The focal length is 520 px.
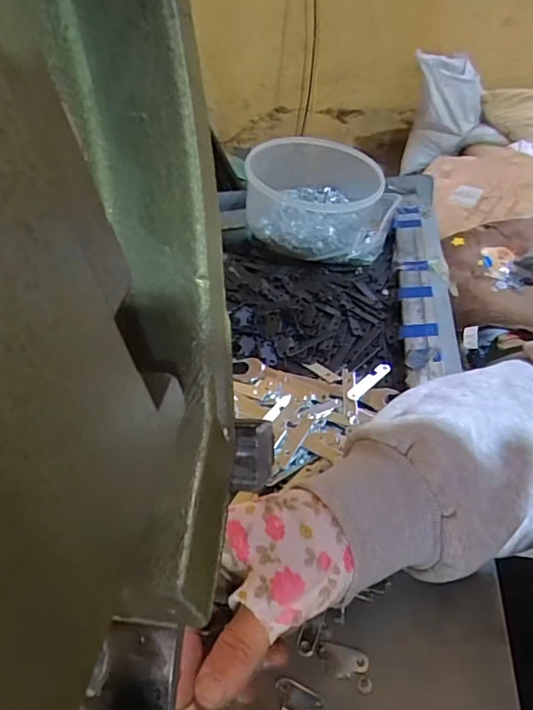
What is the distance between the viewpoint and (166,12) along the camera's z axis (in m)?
0.124

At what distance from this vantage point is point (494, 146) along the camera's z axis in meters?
2.046

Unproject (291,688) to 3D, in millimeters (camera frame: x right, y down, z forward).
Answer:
(13, 181, 279)

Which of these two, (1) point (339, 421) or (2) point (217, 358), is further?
(1) point (339, 421)

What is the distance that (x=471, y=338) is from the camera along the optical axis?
36.82 inches

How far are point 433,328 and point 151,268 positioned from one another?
0.355 metres

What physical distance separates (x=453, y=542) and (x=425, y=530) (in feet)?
0.046

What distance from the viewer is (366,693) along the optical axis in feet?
0.905

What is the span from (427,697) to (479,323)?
29.74 inches

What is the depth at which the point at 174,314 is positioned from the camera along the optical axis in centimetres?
14.4

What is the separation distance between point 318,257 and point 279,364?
0.500 ft

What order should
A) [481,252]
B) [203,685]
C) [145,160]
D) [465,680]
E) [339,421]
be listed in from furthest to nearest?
[481,252], [339,421], [465,680], [203,685], [145,160]

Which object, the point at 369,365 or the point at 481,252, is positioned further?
the point at 481,252

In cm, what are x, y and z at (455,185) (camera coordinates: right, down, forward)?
(71.2, -63.7, 194.3)

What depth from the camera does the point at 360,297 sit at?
519 mm

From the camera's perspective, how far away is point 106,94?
135 mm

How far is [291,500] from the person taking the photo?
0.855 ft

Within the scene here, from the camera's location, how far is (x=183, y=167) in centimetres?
13.6

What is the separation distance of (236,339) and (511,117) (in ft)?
6.466

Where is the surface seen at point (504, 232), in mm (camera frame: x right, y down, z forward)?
(498, -257, 1080)

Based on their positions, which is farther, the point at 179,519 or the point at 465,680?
the point at 465,680

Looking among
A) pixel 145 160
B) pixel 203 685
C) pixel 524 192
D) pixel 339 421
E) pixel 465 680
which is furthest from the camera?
pixel 524 192

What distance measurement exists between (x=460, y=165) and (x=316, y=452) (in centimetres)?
197.5
